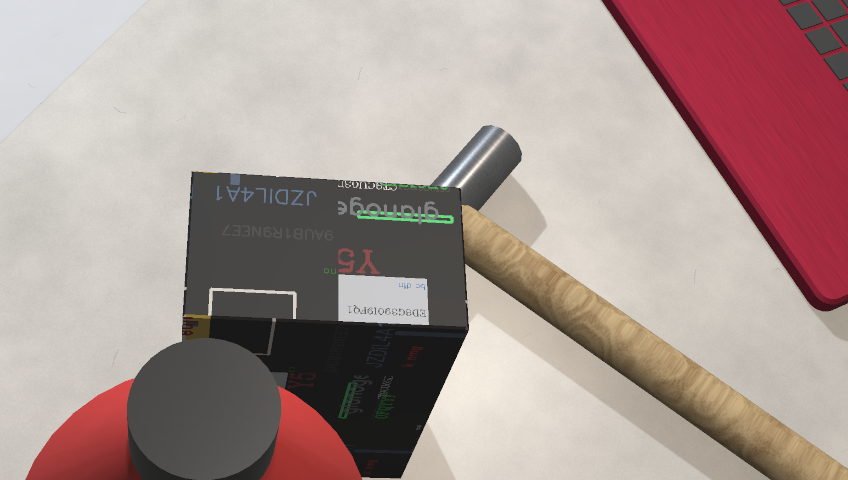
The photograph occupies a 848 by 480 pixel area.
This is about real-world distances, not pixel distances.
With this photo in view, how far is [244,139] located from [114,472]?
15.62 inches

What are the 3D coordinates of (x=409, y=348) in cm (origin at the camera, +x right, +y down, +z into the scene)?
(-0.5, 3.9, 46.5)

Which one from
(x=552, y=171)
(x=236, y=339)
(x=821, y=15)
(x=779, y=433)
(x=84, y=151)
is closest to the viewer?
(x=236, y=339)

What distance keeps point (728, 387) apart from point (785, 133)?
169 millimetres

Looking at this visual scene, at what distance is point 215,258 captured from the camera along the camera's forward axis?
0.450 meters

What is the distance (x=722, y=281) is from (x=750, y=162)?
71 mm

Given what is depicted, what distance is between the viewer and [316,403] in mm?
506

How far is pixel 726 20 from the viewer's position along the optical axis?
742mm

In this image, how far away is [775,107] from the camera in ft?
2.349

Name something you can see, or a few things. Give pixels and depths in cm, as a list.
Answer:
- box (334, 296): 45.0 cm

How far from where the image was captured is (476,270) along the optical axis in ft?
2.080

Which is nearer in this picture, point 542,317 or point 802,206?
point 542,317

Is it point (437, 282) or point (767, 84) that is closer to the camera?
point (437, 282)

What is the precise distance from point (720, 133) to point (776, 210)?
5.2cm

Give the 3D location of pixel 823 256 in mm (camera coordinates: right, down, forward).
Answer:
(206, 9, 671)

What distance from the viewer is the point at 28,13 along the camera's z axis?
149.0 centimetres

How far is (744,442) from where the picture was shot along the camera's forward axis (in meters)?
0.601

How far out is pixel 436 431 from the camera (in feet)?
1.964
